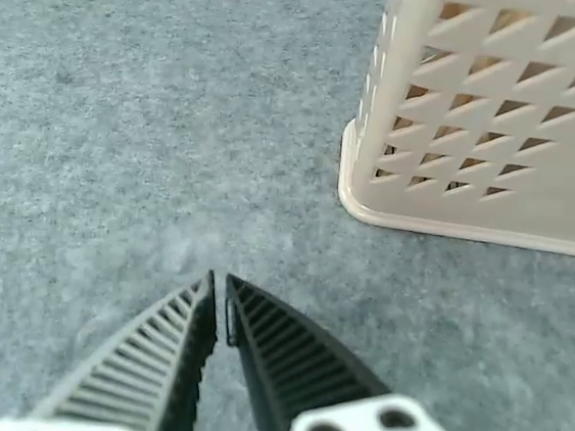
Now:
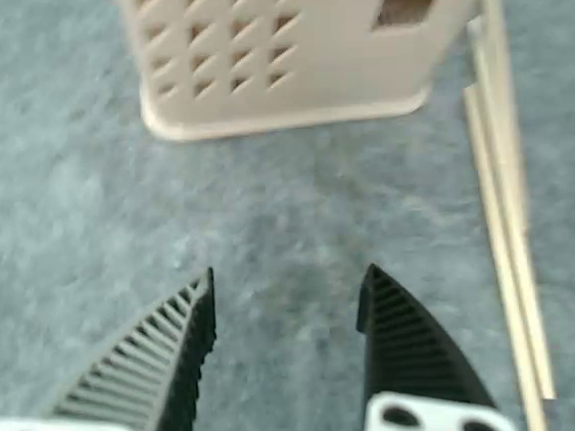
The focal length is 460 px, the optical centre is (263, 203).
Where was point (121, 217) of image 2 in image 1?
[302, 279]
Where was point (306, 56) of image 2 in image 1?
[537, 179]
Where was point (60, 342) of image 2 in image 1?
[224, 384]
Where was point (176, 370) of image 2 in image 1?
on the gripper
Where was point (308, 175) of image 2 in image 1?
[497, 293]
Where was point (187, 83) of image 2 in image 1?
[407, 173]
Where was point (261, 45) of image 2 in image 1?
[499, 159]
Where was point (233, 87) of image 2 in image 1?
[448, 188]
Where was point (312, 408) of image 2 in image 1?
out of view
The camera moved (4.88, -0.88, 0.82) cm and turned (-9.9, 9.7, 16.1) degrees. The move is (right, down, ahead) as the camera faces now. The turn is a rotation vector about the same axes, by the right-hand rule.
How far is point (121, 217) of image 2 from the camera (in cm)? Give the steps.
Match in image 1: (302, 279)
Lens distortion: small
Without the rotation = (302, 279) rotated by (9.9, -9.7, -16.1) degrees = (233, 197)
Parallax in x = 233 - 121 = 112 px
Pixels from centre = 233 - 263 = -30 px
Depth = (focal length * move right - pixels from centre * move ahead) / parallax = (460 * 4.88 - (-30) * 0.82) / 112 = (2244.8 - (-24.6)) / 112 = 2269.4 / 112 = 20.3 cm
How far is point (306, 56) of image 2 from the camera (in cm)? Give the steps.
Match in image 1: (537, 179)
Lens distortion: small
Without the rotation = (537, 179) rotated by (9.9, -9.7, -16.1) degrees = (422, 42)
Parallax in x = 422 - 306 = 116 px
Pixels from centre = 422 - 263 = 159 px
Depth = (focal length * move right - pixels from centre * move ahead) / parallax = (460 * 4.88 - 159 * 0.82) / 116 = (2244.8 - 130.38) / 116 = 2114.42 / 116 = 18.2 cm
